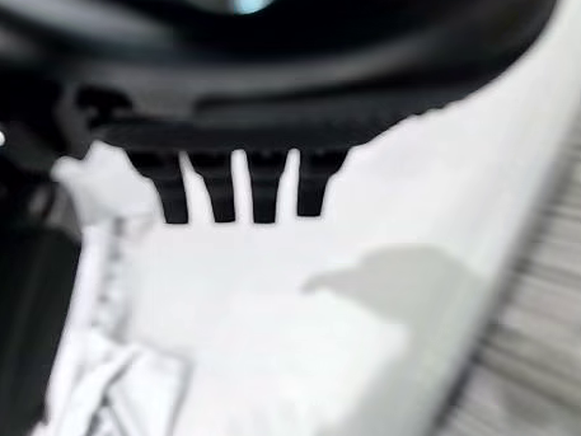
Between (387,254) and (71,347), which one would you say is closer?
(387,254)

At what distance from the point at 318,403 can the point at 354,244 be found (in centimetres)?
13.1

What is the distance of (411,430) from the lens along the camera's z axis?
0.30 metres

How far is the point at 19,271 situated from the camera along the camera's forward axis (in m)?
0.06

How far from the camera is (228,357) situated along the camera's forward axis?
0.36 meters

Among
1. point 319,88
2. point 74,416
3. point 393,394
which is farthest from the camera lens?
point 74,416

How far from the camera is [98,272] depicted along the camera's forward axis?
0.54 metres

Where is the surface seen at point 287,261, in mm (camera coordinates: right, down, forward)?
(-3, 42, 365)

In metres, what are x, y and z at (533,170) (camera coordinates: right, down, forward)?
(0.192, -0.037, 0.329)

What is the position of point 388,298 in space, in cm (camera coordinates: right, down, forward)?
(7.6, 6.3, 30.6)

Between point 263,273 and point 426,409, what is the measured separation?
0.581 ft

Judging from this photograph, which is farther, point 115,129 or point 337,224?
point 337,224

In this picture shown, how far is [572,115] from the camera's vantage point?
0.34 meters

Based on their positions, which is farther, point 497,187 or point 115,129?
point 497,187

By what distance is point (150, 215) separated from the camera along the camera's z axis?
1.655 feet

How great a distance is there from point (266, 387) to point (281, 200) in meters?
0.18

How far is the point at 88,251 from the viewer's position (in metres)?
0.57

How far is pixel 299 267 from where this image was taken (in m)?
0.35

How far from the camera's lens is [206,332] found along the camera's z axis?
15.26 inches

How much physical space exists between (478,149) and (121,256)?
0.46 m

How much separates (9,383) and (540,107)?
384 mm

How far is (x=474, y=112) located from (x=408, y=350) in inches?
7.76

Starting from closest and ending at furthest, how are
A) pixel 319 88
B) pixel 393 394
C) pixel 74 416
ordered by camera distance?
pixel 319 88
pixel 393 394
pixel 74 416
